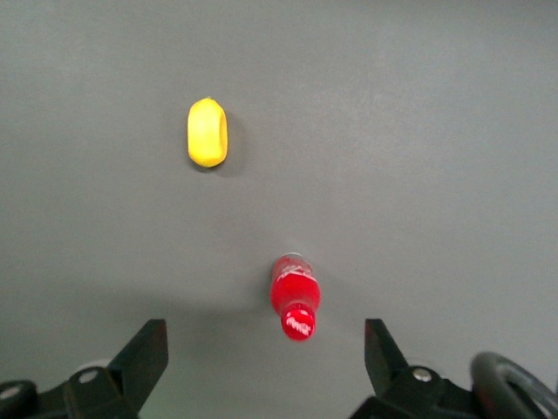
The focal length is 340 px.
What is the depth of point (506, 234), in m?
0.458
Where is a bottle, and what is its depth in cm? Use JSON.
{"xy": [294, 301], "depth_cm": 28.5}
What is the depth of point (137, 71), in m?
0.434
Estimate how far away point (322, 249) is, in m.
0.452
